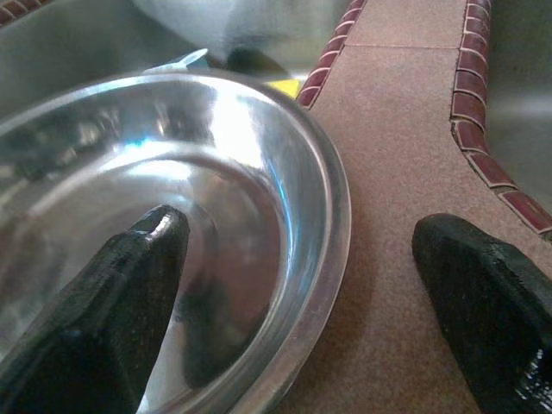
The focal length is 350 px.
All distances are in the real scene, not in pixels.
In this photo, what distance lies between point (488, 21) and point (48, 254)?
0.275 metres

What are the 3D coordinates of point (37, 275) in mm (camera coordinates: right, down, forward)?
(-100, 31, 144)

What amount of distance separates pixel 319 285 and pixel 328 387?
0.096 feet

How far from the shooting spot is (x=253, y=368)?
7.5 cm

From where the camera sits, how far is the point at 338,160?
0.107m

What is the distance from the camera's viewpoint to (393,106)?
0.162 metres

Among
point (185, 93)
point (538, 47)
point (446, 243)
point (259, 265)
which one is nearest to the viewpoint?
point (446, 243)

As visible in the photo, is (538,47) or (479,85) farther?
(538,47)

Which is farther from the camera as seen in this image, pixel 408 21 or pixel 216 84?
pixel 408 21

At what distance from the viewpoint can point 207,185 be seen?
15.2cm

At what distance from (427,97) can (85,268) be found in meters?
0.156

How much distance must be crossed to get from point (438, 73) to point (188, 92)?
0.123 meters

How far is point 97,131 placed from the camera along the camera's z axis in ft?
0.524

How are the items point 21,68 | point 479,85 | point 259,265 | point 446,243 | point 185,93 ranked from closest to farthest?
point 446,243
point 259,265
point 185,93
point 479,85
point 21,68

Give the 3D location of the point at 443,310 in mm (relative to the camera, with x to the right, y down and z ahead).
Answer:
(43, 29, 89)

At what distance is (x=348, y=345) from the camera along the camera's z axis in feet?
0.312

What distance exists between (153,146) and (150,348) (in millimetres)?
108

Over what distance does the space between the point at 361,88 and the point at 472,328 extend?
13.4cm

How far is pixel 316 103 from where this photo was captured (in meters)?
0.176

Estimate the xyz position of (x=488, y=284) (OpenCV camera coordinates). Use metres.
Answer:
(0.042, 0.017, 0.068)

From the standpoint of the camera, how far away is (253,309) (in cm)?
11.4

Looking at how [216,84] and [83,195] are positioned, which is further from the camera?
[83,195]

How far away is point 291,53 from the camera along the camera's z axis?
427 mm
